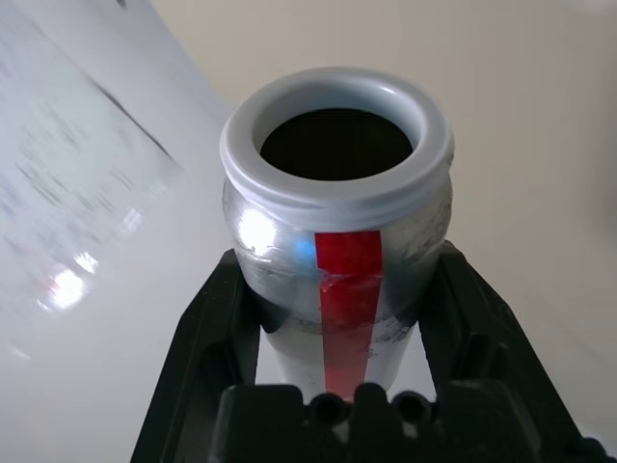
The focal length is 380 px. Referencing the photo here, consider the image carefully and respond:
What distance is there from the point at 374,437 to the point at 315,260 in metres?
0.032

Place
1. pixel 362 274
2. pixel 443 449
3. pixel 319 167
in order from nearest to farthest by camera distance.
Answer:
pixel 443 449 → pixel 362 274 → pixel 319 167

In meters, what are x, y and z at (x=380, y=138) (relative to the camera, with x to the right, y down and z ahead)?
(0.018, -0.024, 0.098)

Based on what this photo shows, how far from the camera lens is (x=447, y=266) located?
0.096m

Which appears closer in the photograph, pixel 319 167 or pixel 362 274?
pixel 362 274

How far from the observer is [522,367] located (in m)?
0.071

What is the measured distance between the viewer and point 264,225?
76 mm

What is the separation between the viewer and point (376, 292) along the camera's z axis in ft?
0.265

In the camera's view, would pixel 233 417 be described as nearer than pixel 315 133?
Yes

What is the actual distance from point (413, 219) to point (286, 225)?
2.5cm

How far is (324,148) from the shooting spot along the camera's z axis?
102 millimetres

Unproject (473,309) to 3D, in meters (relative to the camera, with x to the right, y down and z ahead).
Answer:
(0.036, 0.017, 0.084)

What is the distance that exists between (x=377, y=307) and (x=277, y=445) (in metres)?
0.038

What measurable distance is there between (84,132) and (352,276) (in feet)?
2.198

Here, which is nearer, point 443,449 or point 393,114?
point 443,449

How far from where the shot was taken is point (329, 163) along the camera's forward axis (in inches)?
4.13

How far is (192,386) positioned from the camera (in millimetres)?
71

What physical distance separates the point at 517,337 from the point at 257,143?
6.9 centimetres

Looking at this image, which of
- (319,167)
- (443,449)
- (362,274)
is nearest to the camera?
(443,449)

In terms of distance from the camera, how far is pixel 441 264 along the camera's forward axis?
0.322ft

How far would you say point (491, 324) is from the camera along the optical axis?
0.262 feet

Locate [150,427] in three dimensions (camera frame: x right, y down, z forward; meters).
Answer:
(-0.028, 0.033, 0.064)

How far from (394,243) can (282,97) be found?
44 millimetres
